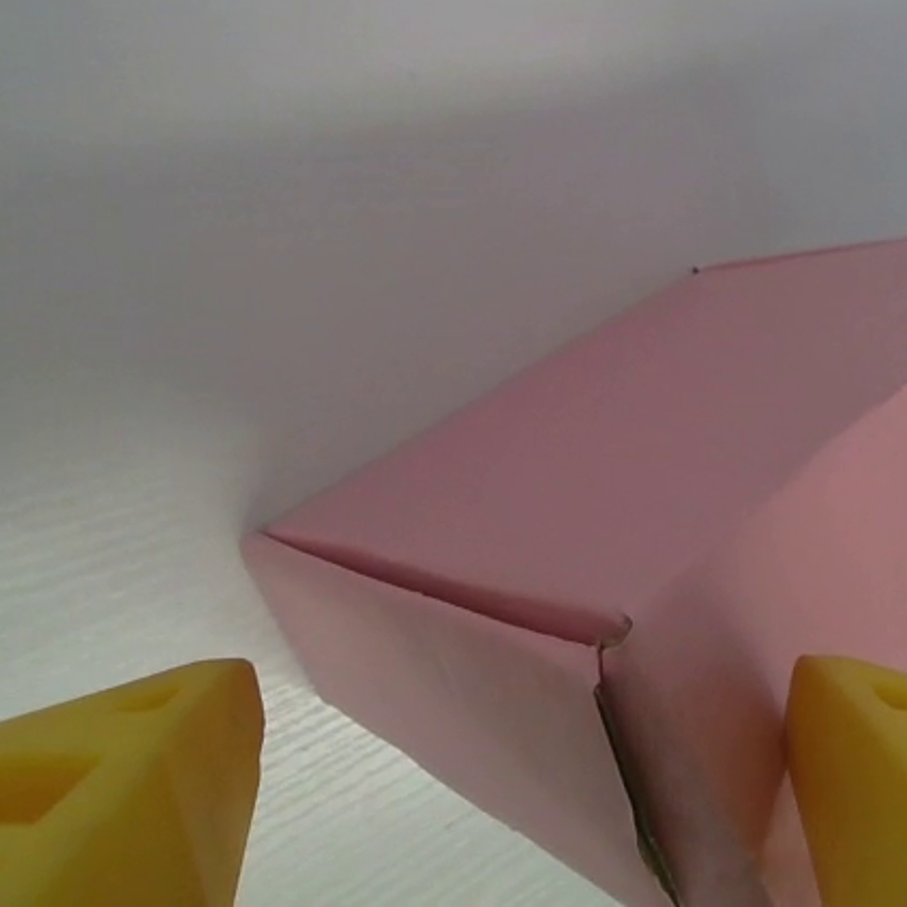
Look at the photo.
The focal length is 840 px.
Query: Would moving the gripper 0.01 m in its pointing direction leave it still before the box seen at column 738, row 500?
[A] Yes [B] No
Result: A
Query: How big is the sideways gap from the hand to the box seen at column 738, row 500, and which way?
[A] left: 0.028 m [B] right: 0.028 m
Result: B
Query: In the gripper's own frame, what's the up/down move from the current aim to the box seen at column 738, row 500?
Result: up: 0.014 m
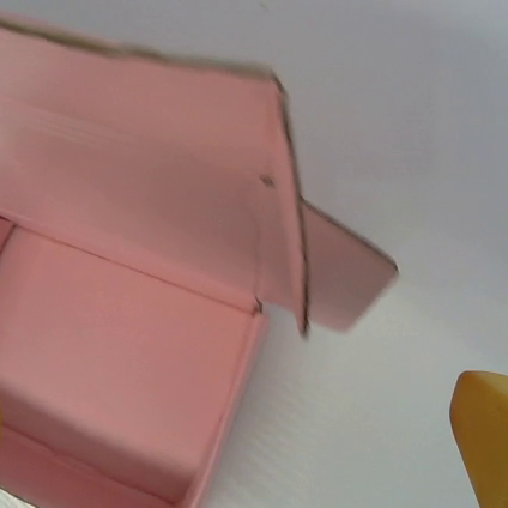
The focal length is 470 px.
Query: Would moving the gripper 0.07 m in its pointing direction leave it still before the tray seen at column 100, row 376?
[A] Yes [B] No
Result: A
Query: How big is the sideways gap from the hand to the tray seen at column 100, row 376, and which way?
[A] right: 0.062 m [B] left: 0.062 m
Result: B
